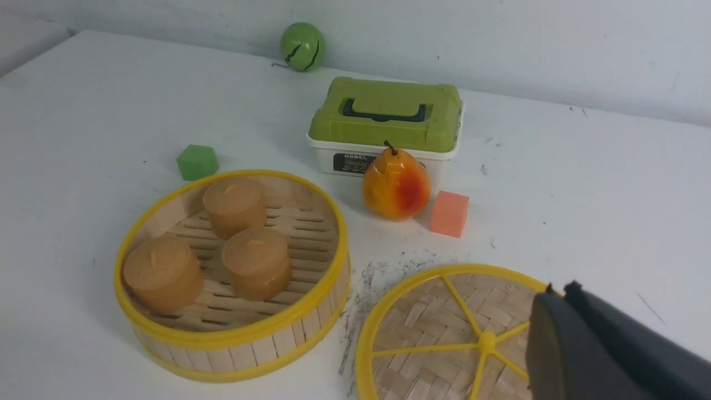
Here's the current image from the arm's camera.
How far away from the viewer does the lid at (x=438, y=333) sit? A rough figure will do.
approximately 0.45 m

Checking: how far is the surface at (x=293, y=379) from my camera right now? A rough figure will do.
approximately 0.46 m

I want to know how far the surface at (x=223, y=54) is from the camera. A rough figure will do.
approximately 1.01 m

Check whether the surface at (x=63, y=105) lies at a greater depth than the surface at (x=295, y=181). Yes or no?
yes

Could you tell me how far apart the surface at (x=223, y=54) and the lid at (x=438, y=333) really are? A rough figure will do.
approximately 0.78 m

Estimate the distance between the camera and the surface at (x=134, y=362). A rough figure will do.
approximately 0.49 m

